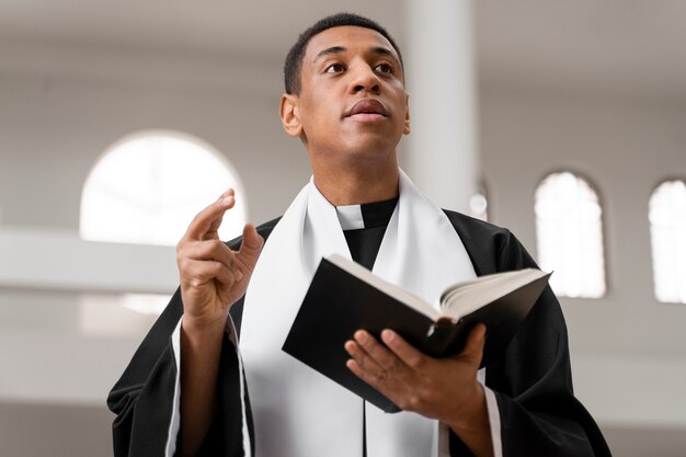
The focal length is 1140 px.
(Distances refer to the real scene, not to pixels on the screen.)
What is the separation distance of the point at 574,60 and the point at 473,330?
12856mm

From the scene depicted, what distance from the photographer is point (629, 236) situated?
14898mm

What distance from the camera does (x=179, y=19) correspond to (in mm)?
13625

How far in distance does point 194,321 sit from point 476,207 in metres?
11.8

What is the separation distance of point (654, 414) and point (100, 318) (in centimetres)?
653

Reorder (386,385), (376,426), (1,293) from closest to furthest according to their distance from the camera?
1. (386,385)
2. (376,426)
3. (1,293)

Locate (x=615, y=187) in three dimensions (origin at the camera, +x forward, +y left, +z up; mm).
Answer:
(15125, -3625, 540)

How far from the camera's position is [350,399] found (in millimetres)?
2850

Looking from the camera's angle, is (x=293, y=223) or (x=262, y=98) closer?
(x=293, y=223)

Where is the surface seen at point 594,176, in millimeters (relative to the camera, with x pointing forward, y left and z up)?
(15164, -3357, 687)

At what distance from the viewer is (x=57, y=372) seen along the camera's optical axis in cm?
944

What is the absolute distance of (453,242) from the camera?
122 inches

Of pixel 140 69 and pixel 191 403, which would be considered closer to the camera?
pixel 191 403

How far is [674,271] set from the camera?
1505 centimetres

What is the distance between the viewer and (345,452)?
278 cm

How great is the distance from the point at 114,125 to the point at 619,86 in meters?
6.73

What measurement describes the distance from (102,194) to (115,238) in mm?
683

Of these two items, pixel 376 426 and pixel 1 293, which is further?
pixel 1 293

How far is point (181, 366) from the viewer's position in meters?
2.74

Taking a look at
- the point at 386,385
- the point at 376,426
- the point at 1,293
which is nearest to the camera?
the point at 386,385

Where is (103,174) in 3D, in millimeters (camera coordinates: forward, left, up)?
(13953, 2940, 659)

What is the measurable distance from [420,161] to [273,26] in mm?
5295

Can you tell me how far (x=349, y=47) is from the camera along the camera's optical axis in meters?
3.26
